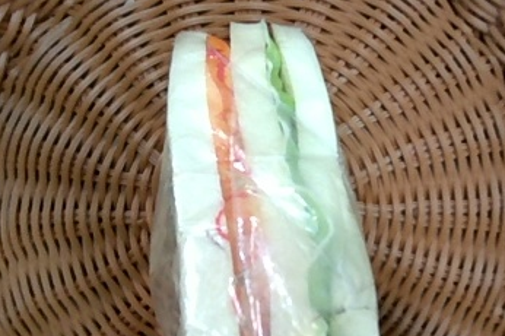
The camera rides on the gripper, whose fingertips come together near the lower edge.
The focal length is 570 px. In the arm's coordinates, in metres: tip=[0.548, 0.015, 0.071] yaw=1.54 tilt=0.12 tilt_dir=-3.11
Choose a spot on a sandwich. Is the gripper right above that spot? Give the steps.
Sandwich: at (266, 292)
Going straight down, the gripper lands at: (266, 322)
Offset right in the picture ≈ 0.003 m
Offset up in the picture ≈ 0.019 m
Picture right, in the arm's axes = (cos(yaw), sin(yaw)) = (cos(1.54), sin(1.54)) = (0.031, 1.000)
Picture up, in the arm's axes = (-sin(yaw), cos(yaw)) = (-1.000, 0.031)
Move = offset right × picture right + offset up × picture up = 0.003 × (0.031, 1.000) + 0.019 × (-1.000, 0.031) = (-0.019, 0.004) m
New position = tip + move = (0.548, 0.015) + (-0.019, 0.004) = (0.529, 0.019) m
Length of the move = √((-0.019)² + 0.004²) = 0.019 m
Lined up (within 0.02 m)? 0.019 < 0.02, so yes
